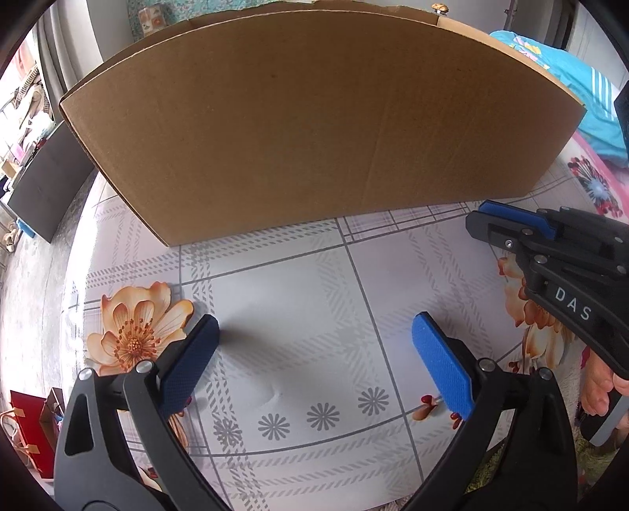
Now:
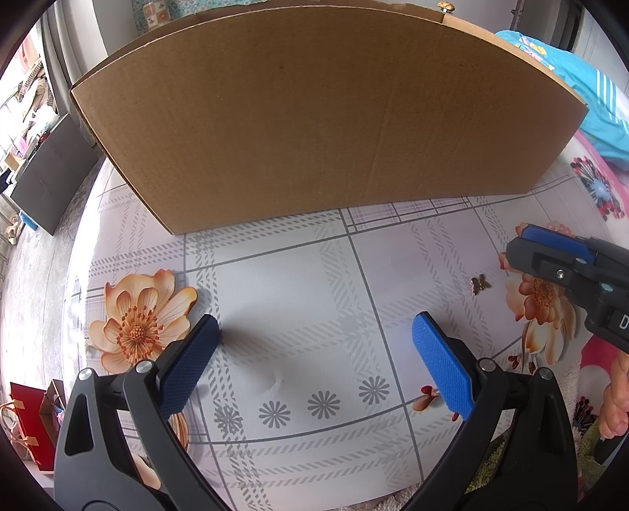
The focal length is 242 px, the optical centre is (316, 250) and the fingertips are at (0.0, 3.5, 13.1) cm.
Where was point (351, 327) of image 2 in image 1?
[349, 338]
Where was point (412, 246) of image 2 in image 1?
[410, 255]
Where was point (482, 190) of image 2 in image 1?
[480, 194]
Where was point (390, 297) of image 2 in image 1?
[388, 307]
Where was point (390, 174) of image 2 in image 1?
[385, 182]
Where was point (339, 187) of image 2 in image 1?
[335, 196]
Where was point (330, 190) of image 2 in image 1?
[326, 199]
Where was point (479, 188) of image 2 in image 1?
[477, 193]
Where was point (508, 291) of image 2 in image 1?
[508, 297]
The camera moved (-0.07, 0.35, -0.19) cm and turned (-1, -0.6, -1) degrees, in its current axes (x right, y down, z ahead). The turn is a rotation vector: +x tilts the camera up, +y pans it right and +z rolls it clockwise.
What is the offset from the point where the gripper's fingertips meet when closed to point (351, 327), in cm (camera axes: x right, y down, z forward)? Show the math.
In image 1: (349, 338)
Lens distortion: small
Without the rotation = (349, 338) rotated by (1, 0.6, 1) degrees = (350, 334)
Shift in y = 334 - 327 = 7 px, too small to triangulate
Estimated depth ~ 11.4 cm
Right of the camera ~ 1.7 cm
Down from the camera ~ 3.8 cm
Offset = (right, down, depth) - fingertips = (1.7, 3.8, 11.4) - (0.0, 3.5, 13.1) = (1.7, 0.3, -1.7) cm
Would the fingertips close on that exact spot? yes
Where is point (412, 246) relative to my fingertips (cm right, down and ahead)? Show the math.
In image 1: (410, 255)
Lens distortion: small
Without the rotation = (410, 255) rotated by (1, 0.6, 1) degrees = (413, 252)
Shift in y = 252 - 246 = 6 px, too small to triangulate
Estimated depth ~ 13.4 cm
Right of the camera ~ 5.7 cm
Down from the camera ~ -0.2 cm
Offset = (right, down, depth) - fingertips = (5.7, -0.2, 13.4) - (0.0, 3.5, 13.1) = (5.7, -3.7, 0.3) cm
Would the fingertips close on that exact spot? no
